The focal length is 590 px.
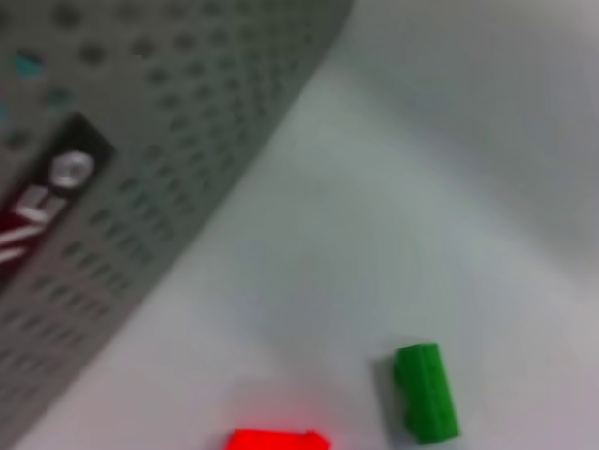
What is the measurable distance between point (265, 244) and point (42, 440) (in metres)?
0.104

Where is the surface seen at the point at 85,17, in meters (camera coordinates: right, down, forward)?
(-0.035, -0.034, 0.098)

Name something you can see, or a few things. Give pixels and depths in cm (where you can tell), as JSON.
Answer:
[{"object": "green block", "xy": [425, 393], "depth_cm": 19.5}, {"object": "red block", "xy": [275, 444]}]

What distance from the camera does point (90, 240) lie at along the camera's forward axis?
0.145 m

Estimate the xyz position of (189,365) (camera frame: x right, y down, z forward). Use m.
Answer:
(-0.040, 0.051, 0.213)

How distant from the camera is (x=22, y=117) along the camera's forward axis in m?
0.099

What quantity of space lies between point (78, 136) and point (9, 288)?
1.53 inches

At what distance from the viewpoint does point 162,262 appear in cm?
19.6

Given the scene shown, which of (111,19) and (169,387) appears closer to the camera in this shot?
(111,19)

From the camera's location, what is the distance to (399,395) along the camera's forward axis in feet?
0.690

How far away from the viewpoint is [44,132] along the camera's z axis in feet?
0.348

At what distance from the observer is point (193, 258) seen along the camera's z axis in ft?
0.734

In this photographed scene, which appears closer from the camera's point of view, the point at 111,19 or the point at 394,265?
the point at 111,19

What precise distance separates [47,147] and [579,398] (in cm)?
19.1

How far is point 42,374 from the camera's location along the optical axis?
0.170 metres

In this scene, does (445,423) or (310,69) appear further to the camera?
(310,69)

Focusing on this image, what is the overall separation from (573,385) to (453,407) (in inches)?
1.78

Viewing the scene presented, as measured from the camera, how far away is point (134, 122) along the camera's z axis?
0.131 metres
